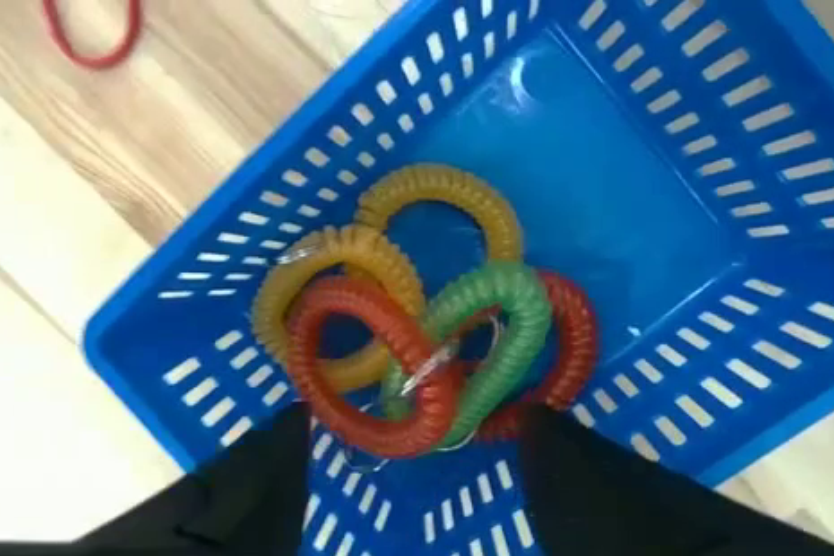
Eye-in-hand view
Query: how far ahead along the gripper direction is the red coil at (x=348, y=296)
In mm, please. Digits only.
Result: 52
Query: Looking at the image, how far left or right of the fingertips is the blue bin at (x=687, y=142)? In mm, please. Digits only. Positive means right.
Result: +73
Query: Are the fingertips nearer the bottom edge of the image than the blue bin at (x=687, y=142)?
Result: yes
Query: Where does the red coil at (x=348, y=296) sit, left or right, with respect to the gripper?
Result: left
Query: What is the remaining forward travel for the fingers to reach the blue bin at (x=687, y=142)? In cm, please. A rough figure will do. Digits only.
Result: 6
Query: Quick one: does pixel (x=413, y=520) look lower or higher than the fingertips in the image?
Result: lower
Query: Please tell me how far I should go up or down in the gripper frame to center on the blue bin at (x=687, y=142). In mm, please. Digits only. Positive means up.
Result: +48
